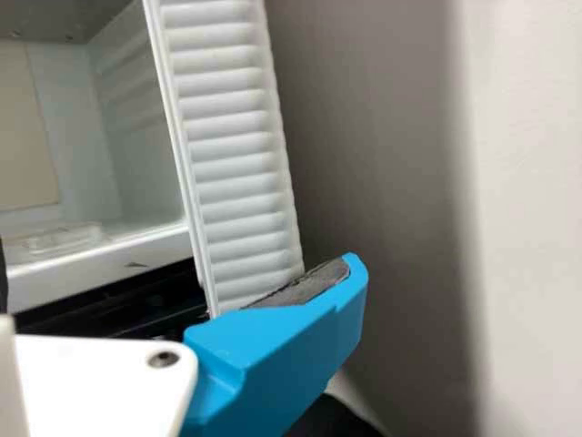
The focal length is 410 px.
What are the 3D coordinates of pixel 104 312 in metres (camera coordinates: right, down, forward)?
(-0.170, 0.086, 0.376)

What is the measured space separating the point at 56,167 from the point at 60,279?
0.903ft

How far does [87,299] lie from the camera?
0.374 meters

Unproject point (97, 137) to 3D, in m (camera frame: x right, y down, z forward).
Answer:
(-0.278, -0.115, 0.595)

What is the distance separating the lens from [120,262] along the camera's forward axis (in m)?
0.388

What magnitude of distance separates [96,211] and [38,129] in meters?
0.132

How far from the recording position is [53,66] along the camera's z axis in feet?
1.822

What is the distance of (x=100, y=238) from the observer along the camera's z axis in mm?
403

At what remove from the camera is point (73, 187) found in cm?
58.4

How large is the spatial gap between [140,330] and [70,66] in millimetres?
398

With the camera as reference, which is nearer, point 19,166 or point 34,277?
point 34,277

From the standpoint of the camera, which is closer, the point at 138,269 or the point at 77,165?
the point at 138,269

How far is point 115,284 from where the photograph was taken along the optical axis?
1.270ft

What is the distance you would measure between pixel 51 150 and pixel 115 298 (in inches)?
11.71

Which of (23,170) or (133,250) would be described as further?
(23,170)

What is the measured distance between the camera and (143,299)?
1.310 feet

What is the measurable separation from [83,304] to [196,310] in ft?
0.337

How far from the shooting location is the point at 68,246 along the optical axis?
376 mm

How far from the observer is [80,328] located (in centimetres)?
36.7

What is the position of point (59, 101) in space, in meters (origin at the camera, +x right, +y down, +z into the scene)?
(-0.316, -0.159, 0.564)

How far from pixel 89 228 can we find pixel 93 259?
1.45 inches
